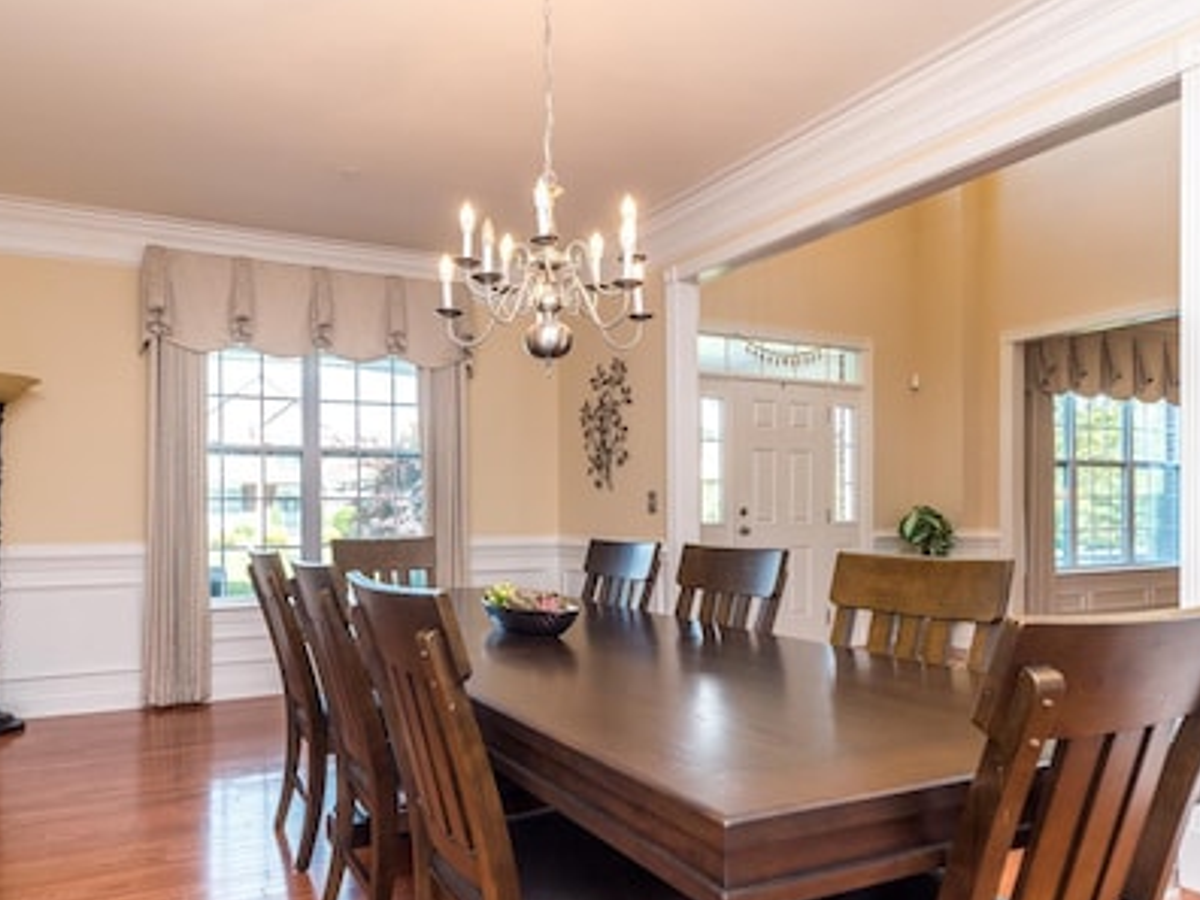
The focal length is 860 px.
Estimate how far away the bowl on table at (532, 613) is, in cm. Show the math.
Edges: (486, 612), (579, 612)
True span ≈ 25.6 cm
Apparent span = 579 - 486 = 93 px
Distance = focal length · true span / apparent span = 860 · 25.6 / 93 = 236.7 cm
